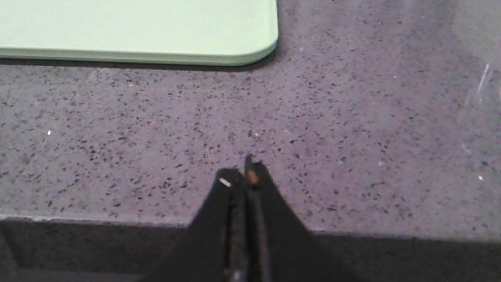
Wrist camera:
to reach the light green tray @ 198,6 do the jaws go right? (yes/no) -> no
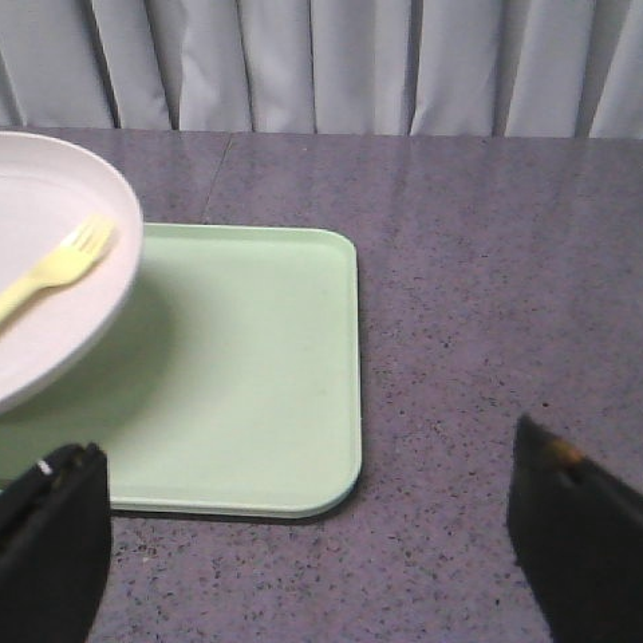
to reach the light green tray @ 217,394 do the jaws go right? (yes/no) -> no
